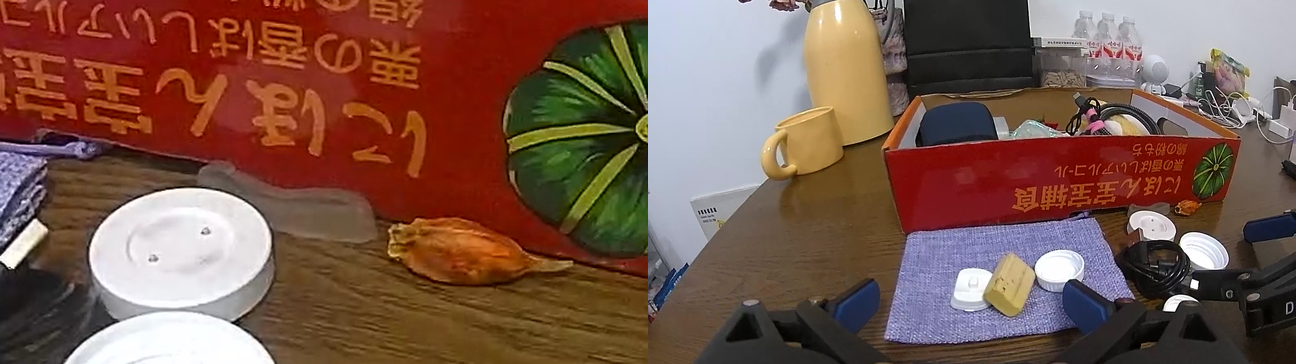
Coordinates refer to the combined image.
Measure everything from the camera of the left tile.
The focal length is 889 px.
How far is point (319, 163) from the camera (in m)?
0.206
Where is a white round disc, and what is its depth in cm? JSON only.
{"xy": [180, 251], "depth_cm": 19.0}
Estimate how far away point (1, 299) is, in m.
0.172
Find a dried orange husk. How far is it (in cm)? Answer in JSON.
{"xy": [469, 249], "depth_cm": 19.1}
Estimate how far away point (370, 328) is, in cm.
18.6
